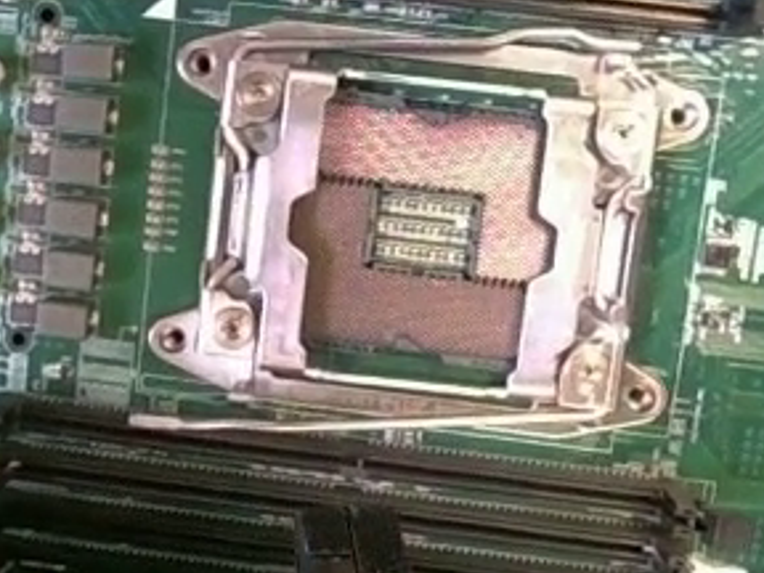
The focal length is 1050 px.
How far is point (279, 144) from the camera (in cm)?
20.1
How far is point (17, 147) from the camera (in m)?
0.211
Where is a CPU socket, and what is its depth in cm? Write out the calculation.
Position in the image: (431, 229)
Opposite edges: (212, 198), (637, 244)
Size in pixels = sqrt((637 - 212)^2 + (244 - 198)^2) = 427 px
Actual size ≈ 8.2 cm
Depth = focal length * actual size / size in pixels = 1050 * 8.2 / 427 = 20.2 cm
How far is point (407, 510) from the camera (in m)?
0.208
